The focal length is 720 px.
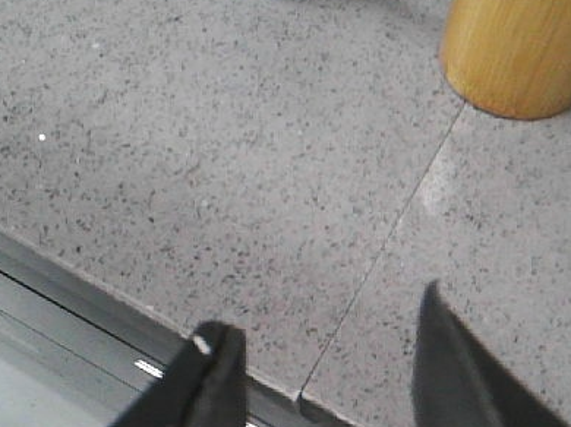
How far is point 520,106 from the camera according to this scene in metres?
0.358

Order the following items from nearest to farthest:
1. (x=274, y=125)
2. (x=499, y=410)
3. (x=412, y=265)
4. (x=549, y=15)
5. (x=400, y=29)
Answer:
(x=499, y=410), (x=549, y=15), (x=412, y=265), (x=274, y=125), (x=400, y=29)

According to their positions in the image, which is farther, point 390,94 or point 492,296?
point 390,94

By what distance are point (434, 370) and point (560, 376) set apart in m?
0.227

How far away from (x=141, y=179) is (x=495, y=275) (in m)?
0.174

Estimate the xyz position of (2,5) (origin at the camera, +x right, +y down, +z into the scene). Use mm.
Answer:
(-160, -118, 410)

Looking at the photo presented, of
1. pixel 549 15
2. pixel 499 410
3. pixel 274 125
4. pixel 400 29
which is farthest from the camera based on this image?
pixel 400 29

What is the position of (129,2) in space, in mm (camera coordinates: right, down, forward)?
(-89, -121, 411)

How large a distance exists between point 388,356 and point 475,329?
4.0cm

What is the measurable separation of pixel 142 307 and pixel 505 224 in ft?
0.564

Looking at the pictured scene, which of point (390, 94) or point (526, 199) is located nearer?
point (526, 199)

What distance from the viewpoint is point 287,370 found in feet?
1.014

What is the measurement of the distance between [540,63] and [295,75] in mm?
126

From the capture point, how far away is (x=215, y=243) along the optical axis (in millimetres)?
337

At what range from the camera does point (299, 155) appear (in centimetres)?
36.0

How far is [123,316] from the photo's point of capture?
348 mm

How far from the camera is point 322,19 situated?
0.403m

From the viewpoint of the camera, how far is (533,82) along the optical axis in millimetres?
342

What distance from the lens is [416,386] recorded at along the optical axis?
12.0cm

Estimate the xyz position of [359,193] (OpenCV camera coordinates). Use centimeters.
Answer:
(3.6, -1.0, 34.9)

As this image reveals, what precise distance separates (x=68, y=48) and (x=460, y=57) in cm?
21.0

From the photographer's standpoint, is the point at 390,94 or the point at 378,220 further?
the point at 390,94

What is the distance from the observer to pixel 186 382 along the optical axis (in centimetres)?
9.3
